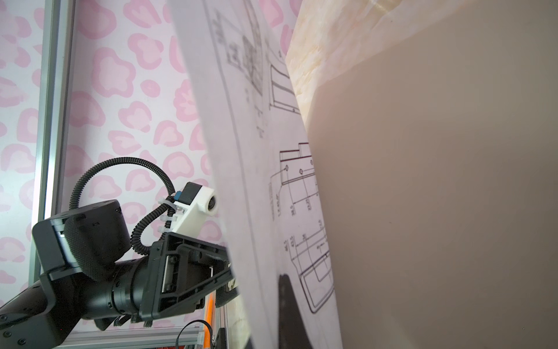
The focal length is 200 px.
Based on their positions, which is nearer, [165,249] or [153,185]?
[165,249]

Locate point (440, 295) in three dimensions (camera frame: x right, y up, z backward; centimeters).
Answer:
(7.4, -5.1, -8.9)

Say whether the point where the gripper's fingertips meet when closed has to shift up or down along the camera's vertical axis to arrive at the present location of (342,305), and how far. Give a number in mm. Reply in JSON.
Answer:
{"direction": "down", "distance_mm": 36}

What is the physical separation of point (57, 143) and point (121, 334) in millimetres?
514

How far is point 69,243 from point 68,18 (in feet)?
1.274

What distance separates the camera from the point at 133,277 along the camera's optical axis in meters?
0.193

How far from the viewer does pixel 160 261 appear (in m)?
0.174

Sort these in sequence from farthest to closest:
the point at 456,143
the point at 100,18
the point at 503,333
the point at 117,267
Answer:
the point at 100,18 > the point at 117,267 > the point at 456,143 > the point at 503,333

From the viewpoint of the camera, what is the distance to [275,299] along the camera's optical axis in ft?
0.223

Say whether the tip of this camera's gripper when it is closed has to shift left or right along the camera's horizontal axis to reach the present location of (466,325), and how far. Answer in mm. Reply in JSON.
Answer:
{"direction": "right", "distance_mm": 78}

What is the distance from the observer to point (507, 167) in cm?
7.8

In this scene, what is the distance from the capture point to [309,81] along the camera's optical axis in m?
0.273

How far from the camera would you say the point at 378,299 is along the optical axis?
11.5cm

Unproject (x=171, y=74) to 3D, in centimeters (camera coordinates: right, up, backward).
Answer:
(-23.3, 20.7, -43.0)

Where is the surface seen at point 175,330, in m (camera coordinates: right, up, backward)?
(-0.318, -0.452, -0.606)

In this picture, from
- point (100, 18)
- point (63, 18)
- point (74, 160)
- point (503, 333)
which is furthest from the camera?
point (74, 160)

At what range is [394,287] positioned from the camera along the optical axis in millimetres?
108

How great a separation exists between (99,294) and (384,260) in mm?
260

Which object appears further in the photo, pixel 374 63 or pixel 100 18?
pixel 100 18

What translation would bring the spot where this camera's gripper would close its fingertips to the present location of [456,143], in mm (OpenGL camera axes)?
(89, 65, -1)

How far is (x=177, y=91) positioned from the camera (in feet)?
1.450

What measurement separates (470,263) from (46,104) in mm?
591

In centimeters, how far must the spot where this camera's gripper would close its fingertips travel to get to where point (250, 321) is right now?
4.1

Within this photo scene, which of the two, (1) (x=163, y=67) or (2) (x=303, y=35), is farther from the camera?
(1) (x=163, y=67)

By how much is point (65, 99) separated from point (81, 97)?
2.5cm

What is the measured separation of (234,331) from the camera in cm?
33.9

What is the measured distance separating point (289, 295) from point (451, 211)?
0.084m
